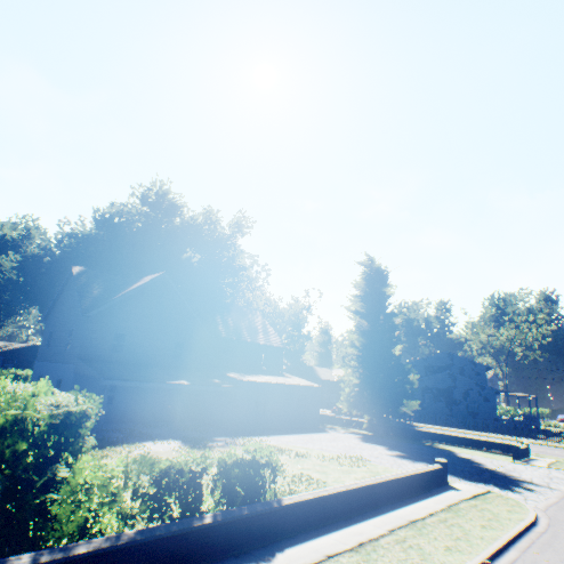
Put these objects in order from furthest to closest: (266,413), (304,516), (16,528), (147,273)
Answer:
(147,273) > (266,413) > (304,516) > (16,528)

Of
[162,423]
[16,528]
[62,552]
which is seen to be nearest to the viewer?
[62,552]

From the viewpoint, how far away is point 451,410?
49.3 meters

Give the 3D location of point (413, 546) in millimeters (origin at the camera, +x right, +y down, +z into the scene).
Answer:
(3162, 6398, 9486)

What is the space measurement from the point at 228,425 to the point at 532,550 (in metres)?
20.3

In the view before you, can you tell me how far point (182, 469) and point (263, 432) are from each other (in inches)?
794

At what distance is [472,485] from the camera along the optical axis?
1641 centimetres

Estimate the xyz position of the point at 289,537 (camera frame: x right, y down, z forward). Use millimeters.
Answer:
(141, 6127, 9239)

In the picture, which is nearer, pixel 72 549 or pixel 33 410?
pixel 72 549

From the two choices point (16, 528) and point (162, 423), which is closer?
point (16, 528)

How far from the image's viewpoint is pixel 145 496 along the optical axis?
7.58 metres

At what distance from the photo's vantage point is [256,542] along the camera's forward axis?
868 cm

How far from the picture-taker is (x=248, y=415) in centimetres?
2822

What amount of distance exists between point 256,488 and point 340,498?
2.89 meters

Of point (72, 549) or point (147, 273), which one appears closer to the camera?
point (72, 549)

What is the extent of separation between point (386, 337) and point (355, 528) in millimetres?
24109

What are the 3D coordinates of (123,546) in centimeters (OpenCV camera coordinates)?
(-277, 458, 653)

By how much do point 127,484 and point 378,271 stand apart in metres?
29.9

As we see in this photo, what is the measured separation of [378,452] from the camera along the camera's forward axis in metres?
23.1

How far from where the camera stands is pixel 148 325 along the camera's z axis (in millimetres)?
28348

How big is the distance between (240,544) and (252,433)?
18.4 metres

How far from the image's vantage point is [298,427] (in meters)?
31.8

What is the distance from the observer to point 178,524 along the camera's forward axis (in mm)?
7404
